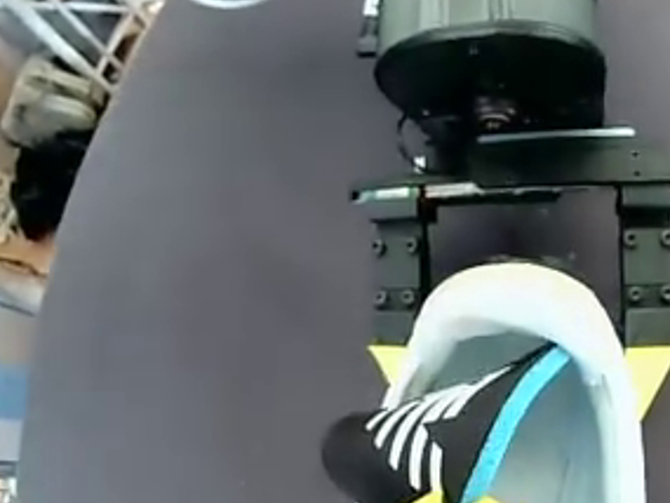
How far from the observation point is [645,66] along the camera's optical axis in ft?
0.810

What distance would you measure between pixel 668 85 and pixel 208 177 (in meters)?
0.301

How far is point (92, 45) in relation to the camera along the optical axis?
5.451 feet

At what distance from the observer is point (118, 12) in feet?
5.926

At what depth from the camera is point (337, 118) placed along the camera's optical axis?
0.309 metres

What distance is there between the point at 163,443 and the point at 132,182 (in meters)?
0.197

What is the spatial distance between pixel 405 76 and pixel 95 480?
0.315 meters

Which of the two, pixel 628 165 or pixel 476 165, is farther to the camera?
pixel 476 165

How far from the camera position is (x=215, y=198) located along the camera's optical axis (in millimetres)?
322

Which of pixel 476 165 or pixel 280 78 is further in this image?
pixel 280 78

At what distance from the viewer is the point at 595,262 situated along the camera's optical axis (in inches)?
8.57

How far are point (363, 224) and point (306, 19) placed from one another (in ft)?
0.640

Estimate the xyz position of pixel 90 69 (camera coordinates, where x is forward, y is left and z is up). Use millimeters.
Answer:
(1670, 981, 711)

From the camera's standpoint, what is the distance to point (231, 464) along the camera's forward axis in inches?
9.93

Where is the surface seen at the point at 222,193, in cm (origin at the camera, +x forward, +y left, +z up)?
(32.1, 7.5, 3.8)

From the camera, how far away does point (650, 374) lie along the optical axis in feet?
0.459

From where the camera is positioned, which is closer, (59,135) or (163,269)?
(163,269)

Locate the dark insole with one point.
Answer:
(421, 426)
